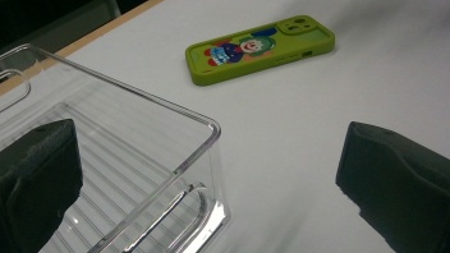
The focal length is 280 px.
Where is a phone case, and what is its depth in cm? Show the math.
Position in the image: (235, 55)
Edges: (189, 67), (328, 29)
Apparent size = sqrt((328 - 189)^2 + (67 - 29)^2) = 144 px
Actual size ≈ 15.1 cm
Distance from the camera = focal length * actual size / apparent size = 280 * 15.1 / 144 = 29.4 cm
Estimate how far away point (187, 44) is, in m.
0.368
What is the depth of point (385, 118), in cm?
20.7
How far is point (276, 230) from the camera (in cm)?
16.3
